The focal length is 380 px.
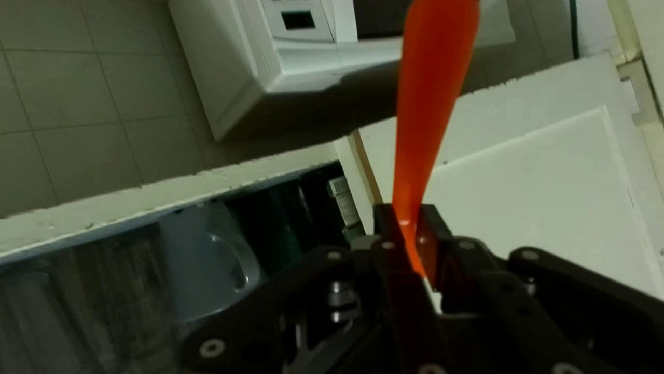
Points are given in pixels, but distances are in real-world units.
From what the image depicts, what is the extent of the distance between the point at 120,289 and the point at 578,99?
609mm

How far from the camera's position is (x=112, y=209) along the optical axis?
0.252m

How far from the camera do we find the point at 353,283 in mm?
120

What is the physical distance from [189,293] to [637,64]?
30.44 inches

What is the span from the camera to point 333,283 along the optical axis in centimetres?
11.3

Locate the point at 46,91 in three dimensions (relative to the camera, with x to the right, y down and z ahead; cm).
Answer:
(-38.2, -12.9, 50.5)

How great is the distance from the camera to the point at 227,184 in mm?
314

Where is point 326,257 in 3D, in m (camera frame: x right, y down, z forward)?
(-0.003, 0.021, 0.117)

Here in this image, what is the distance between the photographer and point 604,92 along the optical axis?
51.6 centimetres

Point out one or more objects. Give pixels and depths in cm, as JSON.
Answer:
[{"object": "spoon", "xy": [430, 88], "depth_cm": 12.3}]

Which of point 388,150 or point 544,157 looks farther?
point 544,157

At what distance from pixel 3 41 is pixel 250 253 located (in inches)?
17.76

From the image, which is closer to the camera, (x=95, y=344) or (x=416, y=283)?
(x=416, y=283)

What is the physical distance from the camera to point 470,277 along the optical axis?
0.105 metres

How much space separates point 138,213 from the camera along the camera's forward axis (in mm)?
263

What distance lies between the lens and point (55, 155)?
19.41 inches

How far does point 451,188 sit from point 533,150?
5.07 inches

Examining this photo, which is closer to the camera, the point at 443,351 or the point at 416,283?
the point at 443,351
